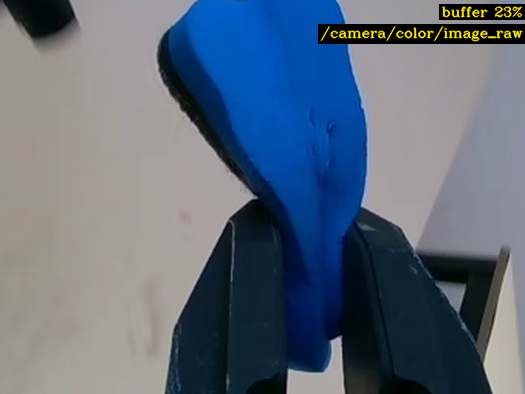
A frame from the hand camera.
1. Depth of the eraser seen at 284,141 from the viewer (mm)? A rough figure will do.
Maybe 104 mm.
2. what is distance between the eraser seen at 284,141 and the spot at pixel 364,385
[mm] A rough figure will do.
Just about 41 mm.
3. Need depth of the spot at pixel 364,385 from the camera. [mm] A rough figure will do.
It's roughly 91 mm from the lens.
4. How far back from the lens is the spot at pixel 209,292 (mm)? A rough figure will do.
Its depth is about 94 mm.
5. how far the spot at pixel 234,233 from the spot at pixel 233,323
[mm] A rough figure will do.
The distance is about 22 mm.
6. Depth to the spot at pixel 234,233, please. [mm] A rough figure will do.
Roughly 104 mm from the viewpoint.
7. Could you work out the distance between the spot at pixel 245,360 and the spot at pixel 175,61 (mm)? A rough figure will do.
Roughly 52 mm in a straight line.
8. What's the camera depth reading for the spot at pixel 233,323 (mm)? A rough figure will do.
Depth: 85 mm.
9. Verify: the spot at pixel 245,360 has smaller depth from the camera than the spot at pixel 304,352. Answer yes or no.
Yes.
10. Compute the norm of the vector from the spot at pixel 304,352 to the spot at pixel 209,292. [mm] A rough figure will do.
Best guess: 26 mm.
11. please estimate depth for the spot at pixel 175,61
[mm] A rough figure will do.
Estimated at 103 mm.
